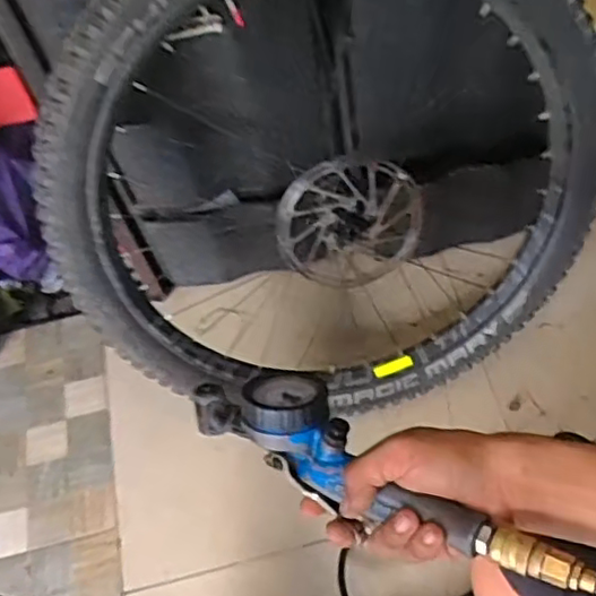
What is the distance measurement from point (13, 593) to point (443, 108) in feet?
3.035

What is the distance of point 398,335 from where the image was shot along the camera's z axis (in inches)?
44.31

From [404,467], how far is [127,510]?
0.718 m

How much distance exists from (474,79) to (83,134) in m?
0.528

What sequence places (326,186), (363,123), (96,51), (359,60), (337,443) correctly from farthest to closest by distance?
(363,123) > (359,60) > (326,186) > (96,51) > (337,443)

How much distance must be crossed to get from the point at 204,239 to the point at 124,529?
458 mm

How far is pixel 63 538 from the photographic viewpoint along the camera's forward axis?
104.5cm

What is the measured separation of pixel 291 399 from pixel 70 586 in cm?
68.1

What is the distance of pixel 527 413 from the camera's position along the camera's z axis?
1041mm

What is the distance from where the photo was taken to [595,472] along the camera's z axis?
1.351 feet

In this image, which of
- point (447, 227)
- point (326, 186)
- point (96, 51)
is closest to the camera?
point (96, 51)

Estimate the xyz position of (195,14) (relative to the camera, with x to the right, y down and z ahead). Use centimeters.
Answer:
(-10.5, -29.1, 75.2)

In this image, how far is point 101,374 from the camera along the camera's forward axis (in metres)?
1.201

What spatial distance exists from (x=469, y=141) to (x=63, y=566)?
0.861 meters

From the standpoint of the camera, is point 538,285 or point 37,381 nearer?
point 538,285

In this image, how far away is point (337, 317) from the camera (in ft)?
3.840

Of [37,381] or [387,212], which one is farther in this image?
[37,381]

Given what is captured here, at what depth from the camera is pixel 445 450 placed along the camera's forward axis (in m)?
0.431

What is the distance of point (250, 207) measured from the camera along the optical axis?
109.7cm

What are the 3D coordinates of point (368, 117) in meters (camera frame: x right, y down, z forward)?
(0.102, -0.259, 1.027)

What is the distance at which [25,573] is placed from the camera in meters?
1.027

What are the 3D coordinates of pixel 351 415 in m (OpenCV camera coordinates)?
(0.080, 0.177, 1.050)

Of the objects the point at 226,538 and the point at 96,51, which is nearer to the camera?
the point at 96,51
